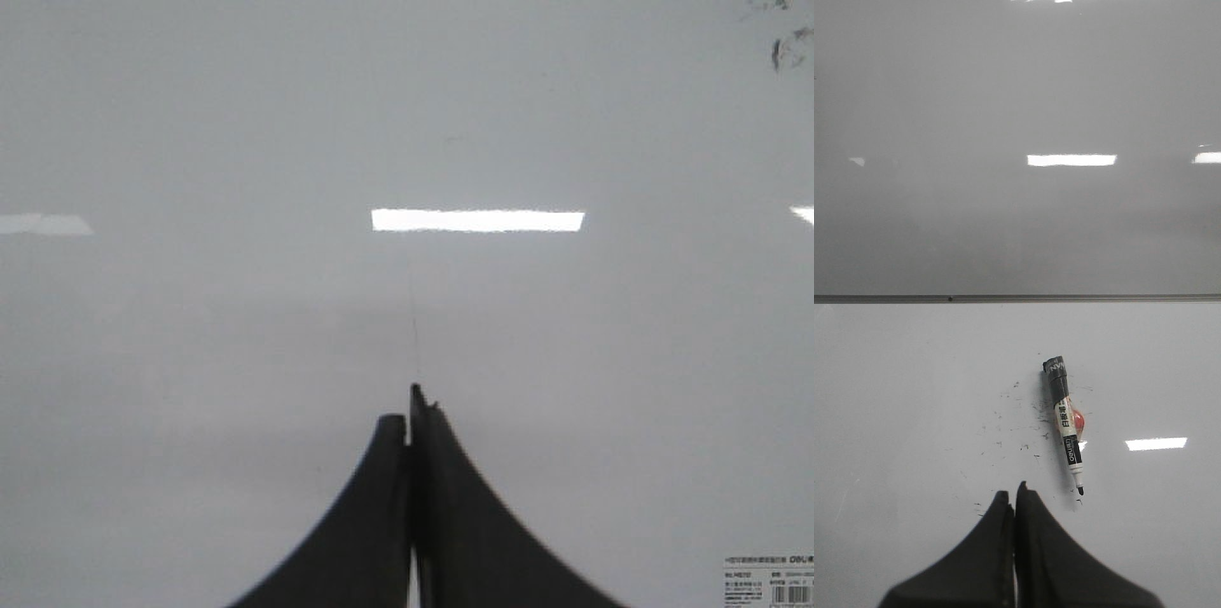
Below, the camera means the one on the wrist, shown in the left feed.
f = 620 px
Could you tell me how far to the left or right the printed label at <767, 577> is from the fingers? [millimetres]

165 millimetres right

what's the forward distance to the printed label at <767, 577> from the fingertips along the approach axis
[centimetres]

13.0 centimetres

